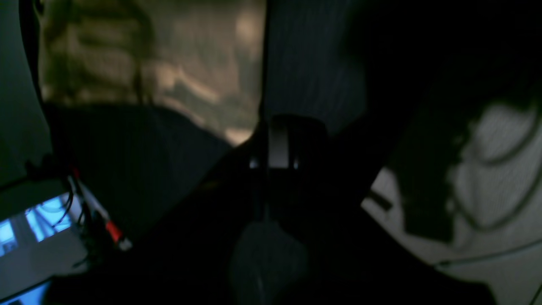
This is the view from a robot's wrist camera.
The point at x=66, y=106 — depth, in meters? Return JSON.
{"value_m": 0.307}
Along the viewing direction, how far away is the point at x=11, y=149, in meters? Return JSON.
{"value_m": 0.556}
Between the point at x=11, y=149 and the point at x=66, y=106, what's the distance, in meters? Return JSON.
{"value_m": 0.452}
